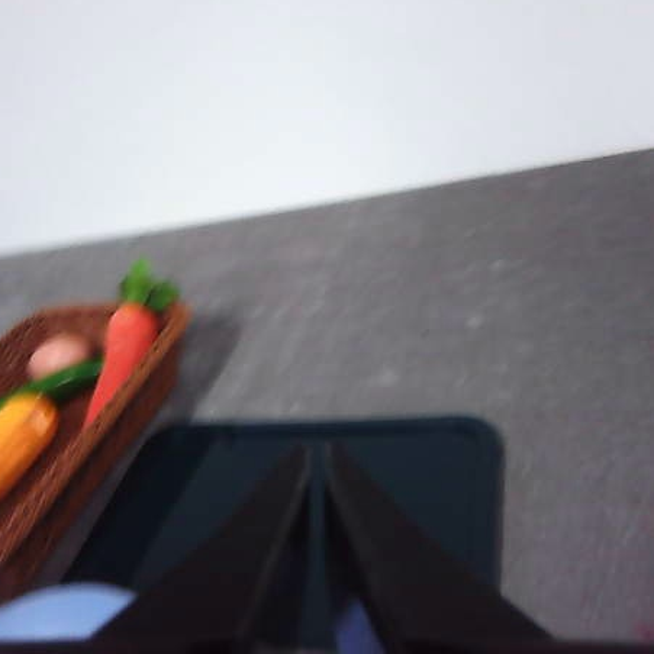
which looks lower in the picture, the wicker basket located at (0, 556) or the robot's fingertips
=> The wicker basket located at (0, 556)
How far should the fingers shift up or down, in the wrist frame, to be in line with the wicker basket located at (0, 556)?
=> Down 8in
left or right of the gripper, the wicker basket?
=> Left
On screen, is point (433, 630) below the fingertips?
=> Yes
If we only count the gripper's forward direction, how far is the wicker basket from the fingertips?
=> 8in
